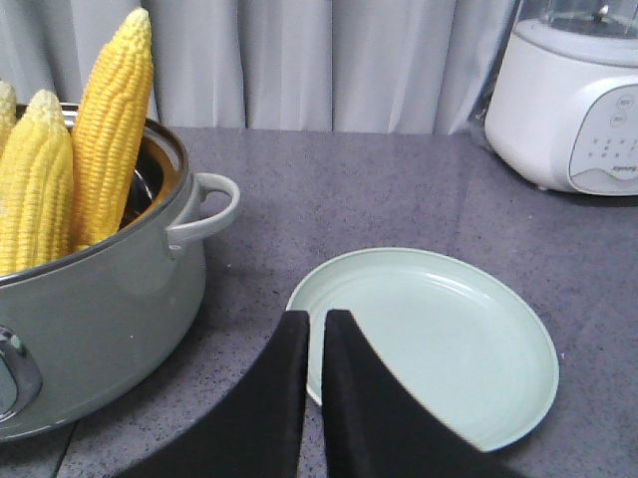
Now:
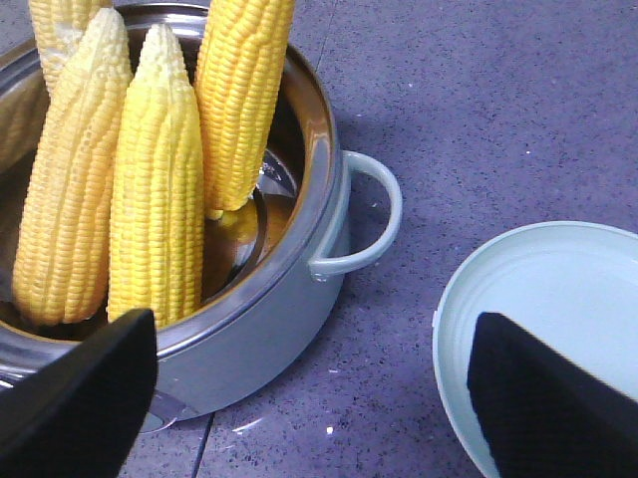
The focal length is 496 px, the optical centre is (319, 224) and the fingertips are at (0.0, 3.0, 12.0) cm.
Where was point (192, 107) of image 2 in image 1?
[68, 141]
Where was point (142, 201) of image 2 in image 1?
[16, 200]
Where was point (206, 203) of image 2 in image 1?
[73, 231]
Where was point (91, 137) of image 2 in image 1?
out of view
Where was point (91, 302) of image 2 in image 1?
out of view
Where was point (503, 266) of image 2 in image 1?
[340, 286]
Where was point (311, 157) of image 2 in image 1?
[168, 173]
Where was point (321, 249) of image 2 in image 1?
[177, 220]
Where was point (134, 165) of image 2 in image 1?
[12, 175]
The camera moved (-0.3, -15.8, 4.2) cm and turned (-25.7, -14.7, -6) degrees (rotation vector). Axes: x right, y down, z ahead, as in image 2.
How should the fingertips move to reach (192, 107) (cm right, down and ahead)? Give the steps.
In image 1: (68, 141)
Lens distortion: small
With the camera's turn undone = (68, 141) rotated by (25.7, 14.7, 6) degrees = (203, -128)
Parallax in y = -128 − 107 = -235 px
Pixels from centre = -128 − 224 = -352 px
Depth = (focal length × move down − pixels from centre × move ahead) ÷ parallax = (496 × (-15.8) − (-352) × 4.2) ÷ (-235) = (-7836.8 − (-1478.4)) ÷ (-235) = -6358.4 ÷ (-235) = 27.1 cm
Right of the camera = (x − centre x) × depth ÷ focal length = (192 − 319) × 27.1 ÷ 496 = -6.9 cm
Down from the camera = (y − centre y) × depth ÷ focal length = (107 − 224) × 27.1 ÷ 496 = -6.4 cm
Offset = (right, down, depth) − fingertips = (-6.9, -6.4, 27.1) − (0.0, 3.0, 12.0) = (-6.9, -9.4, 15.1) cm
Between the fingers? no
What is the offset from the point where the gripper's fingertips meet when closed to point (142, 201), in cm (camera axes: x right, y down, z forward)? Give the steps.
In image 1: (16, 200)
Lens distortion: small
With the camera's turn undone = (16, 200) rotated by (25.7, 14.7, 6) degrees = (159, -55)
Parallax in y = -55 − 201 = -256 px
Pixels from centre = -55 − 224 = -279 px
Depth = (focal length × move down − pixels from centre × move ahead) ÷ parallax = (496 × (-15.8) − (-279) × 4.2) ÷ (-256) = (-7836.8 − (-1171.8)) ÷ (-256) = -6665 ÷ (-256) = 26.0 cm
Right of the camera = (x − centre x) × depth ÷ focal length = (142 − 319) × 26.0 ÷ 496 = -9.3 cm
Down from the camera = (y − centre y) × depth ÷ focal length = (201 − 224) × 26.0 ÷ 496 = -1.2 cm
Offset = (right, down, depth) − fingertips = (-9.3, -1.2, 26.0) − (0.0, 3.0, 12.0) = (-9.3, -4.2, 14.0) cm
Between the fingers? no
